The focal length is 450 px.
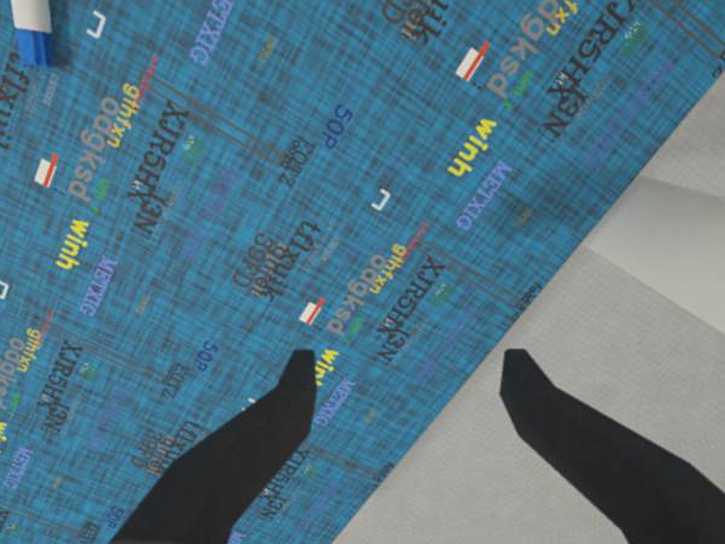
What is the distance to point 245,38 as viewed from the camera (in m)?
0.21

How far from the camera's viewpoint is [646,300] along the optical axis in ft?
3.51

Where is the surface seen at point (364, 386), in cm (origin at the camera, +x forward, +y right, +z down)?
(28.9, 0.1, 7.4)

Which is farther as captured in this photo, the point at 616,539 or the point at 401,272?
the point at 616,539

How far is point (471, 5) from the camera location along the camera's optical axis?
0.694ft

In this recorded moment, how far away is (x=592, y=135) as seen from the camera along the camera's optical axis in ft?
0.77

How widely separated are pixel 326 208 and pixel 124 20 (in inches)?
5.09

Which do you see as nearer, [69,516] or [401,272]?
[401,272]

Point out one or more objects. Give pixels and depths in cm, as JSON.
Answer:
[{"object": "plug", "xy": [33, 23], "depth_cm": 19.9}]

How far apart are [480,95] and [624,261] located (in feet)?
0.88

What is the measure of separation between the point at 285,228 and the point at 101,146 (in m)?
0.10

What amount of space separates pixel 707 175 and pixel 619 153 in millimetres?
954

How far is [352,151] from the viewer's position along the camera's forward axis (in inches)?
9.23

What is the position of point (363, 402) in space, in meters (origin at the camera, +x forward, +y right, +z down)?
(0.293, 0.001, 0.086)

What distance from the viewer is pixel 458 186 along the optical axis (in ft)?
0.80

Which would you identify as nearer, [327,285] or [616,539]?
[327,285]

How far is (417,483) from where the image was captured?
4.147ft

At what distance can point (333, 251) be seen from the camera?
254 mm
